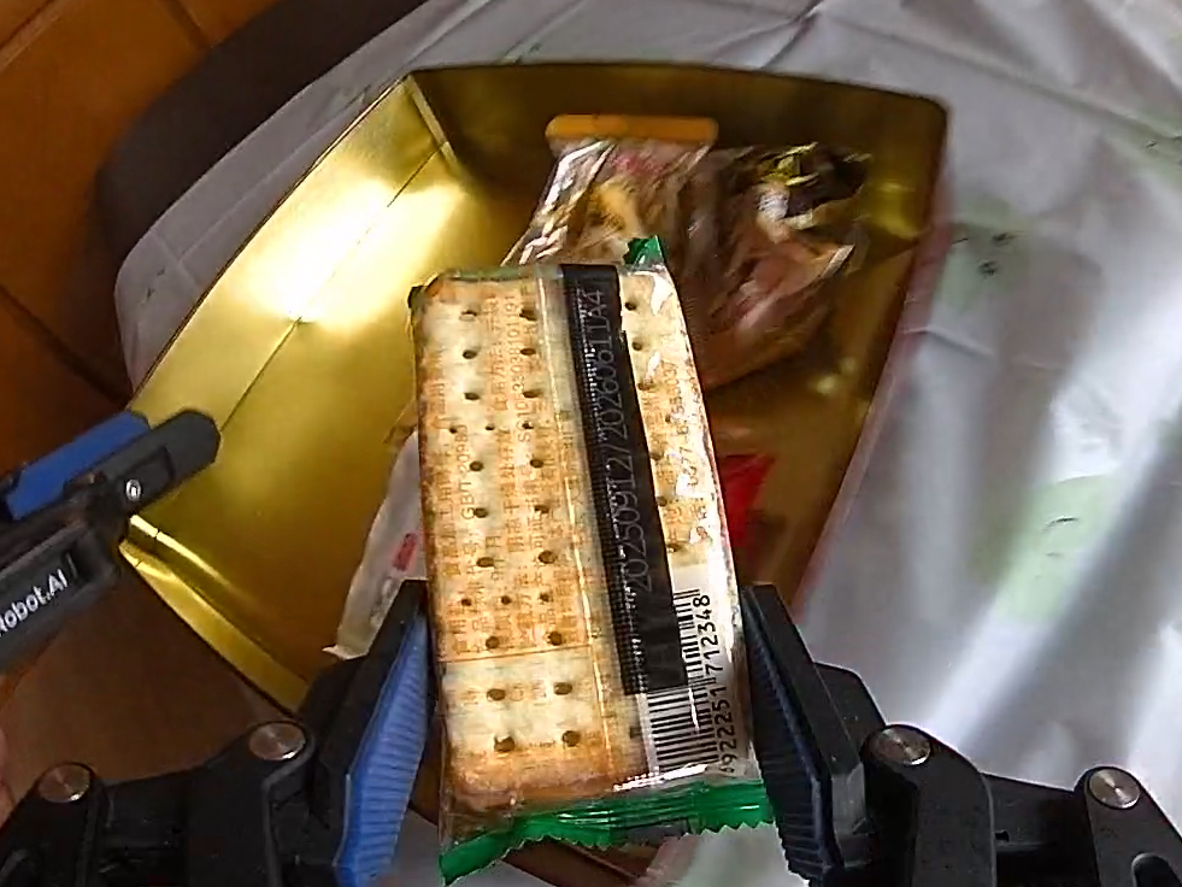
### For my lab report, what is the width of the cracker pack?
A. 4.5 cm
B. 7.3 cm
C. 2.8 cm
A

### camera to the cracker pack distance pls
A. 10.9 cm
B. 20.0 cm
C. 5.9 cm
A

